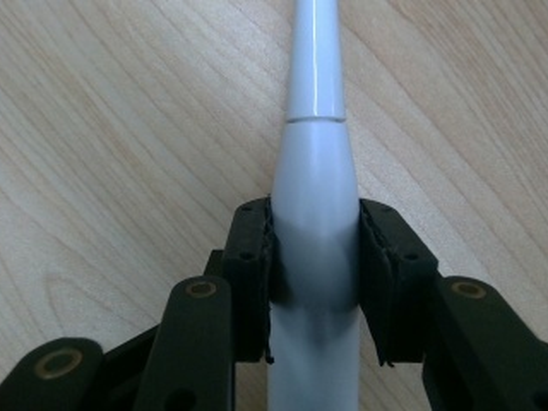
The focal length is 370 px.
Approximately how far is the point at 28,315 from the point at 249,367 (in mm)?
71

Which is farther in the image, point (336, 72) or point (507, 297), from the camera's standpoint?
point (507, 297)

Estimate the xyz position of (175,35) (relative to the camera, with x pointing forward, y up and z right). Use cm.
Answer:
(10.7, 4.9, -2.8)

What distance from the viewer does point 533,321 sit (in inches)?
4.45

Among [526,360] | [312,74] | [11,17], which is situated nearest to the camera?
[526,360]

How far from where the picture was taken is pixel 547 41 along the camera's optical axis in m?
0.106

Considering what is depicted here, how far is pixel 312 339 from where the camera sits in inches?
3.38

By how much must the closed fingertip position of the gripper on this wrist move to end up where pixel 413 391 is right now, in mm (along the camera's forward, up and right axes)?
(2, -51, 32)

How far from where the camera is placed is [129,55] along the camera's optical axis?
108mm

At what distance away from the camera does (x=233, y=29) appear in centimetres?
10.7

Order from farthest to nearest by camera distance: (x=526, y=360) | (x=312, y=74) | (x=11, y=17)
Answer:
1. (x=11, y=17)
2. (x=312, y=74)
3. (x=526, y=360)

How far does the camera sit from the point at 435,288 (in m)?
0.069

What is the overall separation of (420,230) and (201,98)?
0.076 meters

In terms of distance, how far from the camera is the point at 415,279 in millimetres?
71

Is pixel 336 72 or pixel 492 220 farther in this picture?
pixel 492 220

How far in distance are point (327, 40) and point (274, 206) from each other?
0.131 ft

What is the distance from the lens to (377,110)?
10.9 cm

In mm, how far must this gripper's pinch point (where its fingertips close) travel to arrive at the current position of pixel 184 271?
41

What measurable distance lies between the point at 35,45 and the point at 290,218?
0.296ft

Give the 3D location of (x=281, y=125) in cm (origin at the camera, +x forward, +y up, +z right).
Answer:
(10.9, 2.3, 0.2)

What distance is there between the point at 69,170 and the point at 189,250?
0.139 ft

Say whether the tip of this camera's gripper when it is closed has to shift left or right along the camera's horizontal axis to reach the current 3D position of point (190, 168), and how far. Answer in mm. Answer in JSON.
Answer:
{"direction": "left", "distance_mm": 36}

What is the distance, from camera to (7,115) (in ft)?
0.359

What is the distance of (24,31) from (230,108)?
63 mm

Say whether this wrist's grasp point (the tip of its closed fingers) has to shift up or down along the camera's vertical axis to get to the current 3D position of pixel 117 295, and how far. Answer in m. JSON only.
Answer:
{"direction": "down", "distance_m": 0.021}

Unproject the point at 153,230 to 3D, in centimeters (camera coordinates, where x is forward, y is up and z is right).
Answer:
(11.2, -0.7, -3.6)

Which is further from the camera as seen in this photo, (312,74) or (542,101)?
(542,101)
